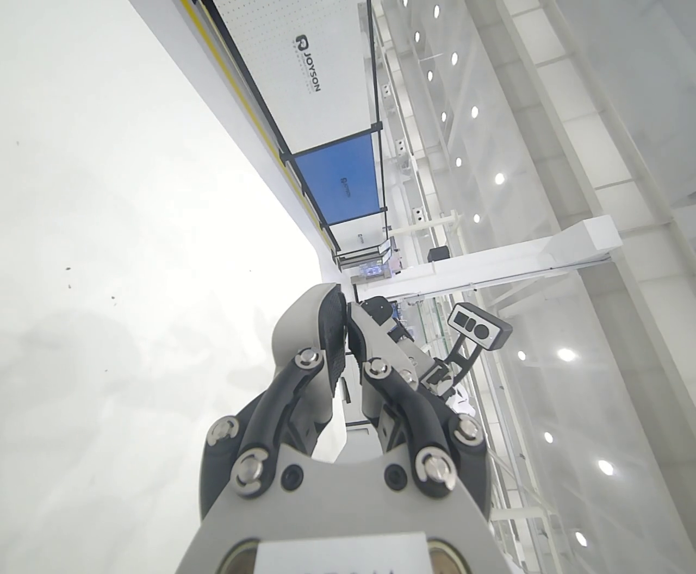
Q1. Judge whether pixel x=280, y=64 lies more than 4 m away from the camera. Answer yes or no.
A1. no

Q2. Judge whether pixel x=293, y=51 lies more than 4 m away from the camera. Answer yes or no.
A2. no

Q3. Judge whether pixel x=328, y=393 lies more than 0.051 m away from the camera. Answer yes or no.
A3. yes

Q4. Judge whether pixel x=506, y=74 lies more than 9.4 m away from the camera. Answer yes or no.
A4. no

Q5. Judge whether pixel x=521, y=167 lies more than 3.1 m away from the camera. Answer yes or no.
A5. yes

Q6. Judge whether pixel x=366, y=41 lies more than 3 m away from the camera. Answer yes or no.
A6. no

